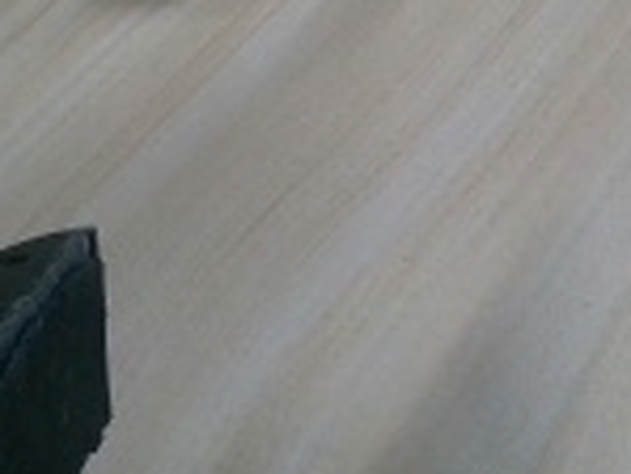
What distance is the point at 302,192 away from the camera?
0.525 feet

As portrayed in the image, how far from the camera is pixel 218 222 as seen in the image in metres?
0.15

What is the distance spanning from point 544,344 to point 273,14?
0.264 ft

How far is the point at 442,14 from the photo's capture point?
0.601 feet

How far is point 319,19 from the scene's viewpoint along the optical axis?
179 millimetres

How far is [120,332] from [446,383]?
0.171 ft

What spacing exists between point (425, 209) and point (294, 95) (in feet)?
0.11

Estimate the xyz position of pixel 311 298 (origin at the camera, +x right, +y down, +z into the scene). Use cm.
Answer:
(-0.1, 1.0, 15.1)

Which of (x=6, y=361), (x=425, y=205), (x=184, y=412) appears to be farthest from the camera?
(x=425, y=205)

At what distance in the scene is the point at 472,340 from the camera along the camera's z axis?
0.15 meters

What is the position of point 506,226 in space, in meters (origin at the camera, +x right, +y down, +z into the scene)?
(0.034, -0.002, 0.162)

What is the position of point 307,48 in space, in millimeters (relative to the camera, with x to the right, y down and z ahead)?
(-1, -36, 175)

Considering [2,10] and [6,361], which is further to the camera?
[2,10]

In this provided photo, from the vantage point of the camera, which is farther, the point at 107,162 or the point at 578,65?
the point at 578,65

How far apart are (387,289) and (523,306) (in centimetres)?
2.3

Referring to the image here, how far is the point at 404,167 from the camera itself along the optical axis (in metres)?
0.17

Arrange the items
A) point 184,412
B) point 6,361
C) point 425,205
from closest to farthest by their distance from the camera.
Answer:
point 6,361 < point 184,412 < point 425,205

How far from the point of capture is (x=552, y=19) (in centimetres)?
18.7

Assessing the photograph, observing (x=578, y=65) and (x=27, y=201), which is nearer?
(x=27, y=201)

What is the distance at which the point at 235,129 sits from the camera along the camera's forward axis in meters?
0.16

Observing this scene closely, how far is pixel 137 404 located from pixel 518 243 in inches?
2.76

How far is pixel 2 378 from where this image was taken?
0.234 feet

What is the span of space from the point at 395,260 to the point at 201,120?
0.04 meters
